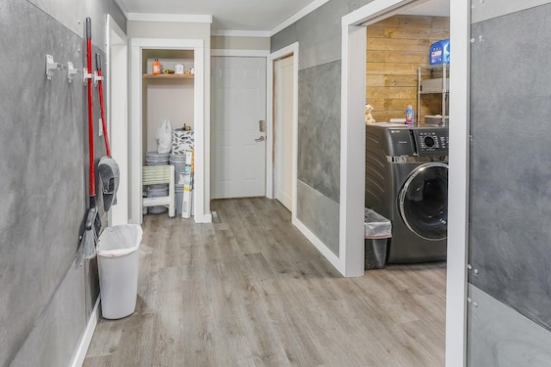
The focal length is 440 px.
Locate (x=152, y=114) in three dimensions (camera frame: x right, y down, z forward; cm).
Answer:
(-163, -92, 588)

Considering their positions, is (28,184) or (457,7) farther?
(457,7)

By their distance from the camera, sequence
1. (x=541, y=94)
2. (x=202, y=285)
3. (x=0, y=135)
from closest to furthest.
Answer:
(x=0, y=135) < (x=541, y=94) < (x=202, y=285)

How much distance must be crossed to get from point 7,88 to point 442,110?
4216mm

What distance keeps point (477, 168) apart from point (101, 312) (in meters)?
2.35

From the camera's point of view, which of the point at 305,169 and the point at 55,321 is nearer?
the point at 55,321

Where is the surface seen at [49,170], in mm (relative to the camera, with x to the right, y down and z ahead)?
(-894, -51, 1763)

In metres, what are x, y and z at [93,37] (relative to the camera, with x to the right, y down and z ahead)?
(-1.16, -0.93, 2.83)

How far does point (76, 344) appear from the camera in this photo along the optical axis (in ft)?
7.35

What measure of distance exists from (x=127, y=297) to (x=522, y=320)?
2.17 meters

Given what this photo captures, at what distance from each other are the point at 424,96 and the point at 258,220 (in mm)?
2328

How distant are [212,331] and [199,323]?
5.3 inches

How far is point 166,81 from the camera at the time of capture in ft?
19.2

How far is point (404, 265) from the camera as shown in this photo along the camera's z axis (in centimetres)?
377

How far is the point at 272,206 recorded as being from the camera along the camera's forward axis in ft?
19.4

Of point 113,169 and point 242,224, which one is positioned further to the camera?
point 242,224

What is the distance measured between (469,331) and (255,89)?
190 inches

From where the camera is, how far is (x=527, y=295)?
1.59 meters

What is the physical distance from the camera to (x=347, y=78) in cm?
336

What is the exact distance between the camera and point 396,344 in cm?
249

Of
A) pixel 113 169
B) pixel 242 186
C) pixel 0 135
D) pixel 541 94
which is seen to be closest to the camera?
pixel 0 135

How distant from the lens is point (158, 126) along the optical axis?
5.90 metres

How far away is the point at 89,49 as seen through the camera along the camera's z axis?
2.47 meters
